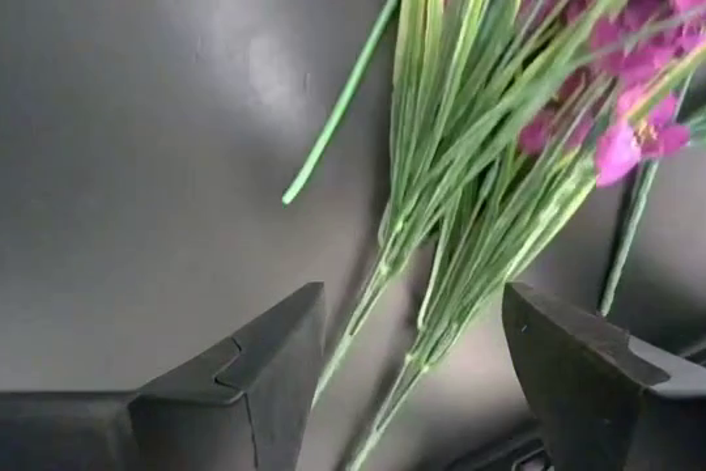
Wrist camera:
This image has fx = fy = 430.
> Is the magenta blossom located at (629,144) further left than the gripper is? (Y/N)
N
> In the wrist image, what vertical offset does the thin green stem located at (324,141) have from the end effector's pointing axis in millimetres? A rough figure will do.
27 mm up
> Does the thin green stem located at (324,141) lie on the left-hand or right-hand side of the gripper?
left
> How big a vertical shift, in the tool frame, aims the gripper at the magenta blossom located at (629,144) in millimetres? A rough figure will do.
32 mm up
